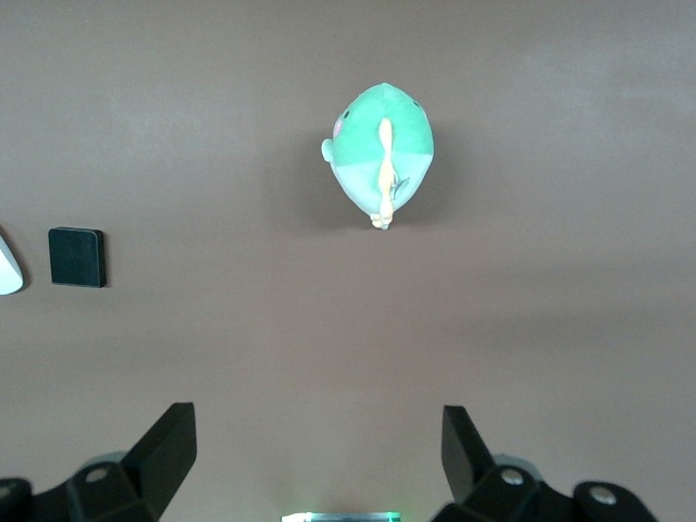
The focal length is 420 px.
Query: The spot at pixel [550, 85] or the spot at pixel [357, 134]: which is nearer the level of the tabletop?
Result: the spot at pixel [550, 85]
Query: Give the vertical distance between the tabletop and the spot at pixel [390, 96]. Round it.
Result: about 16 centimetres
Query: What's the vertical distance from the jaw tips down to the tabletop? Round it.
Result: about 44 centimetres
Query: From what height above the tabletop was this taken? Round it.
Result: about 59 centimetres
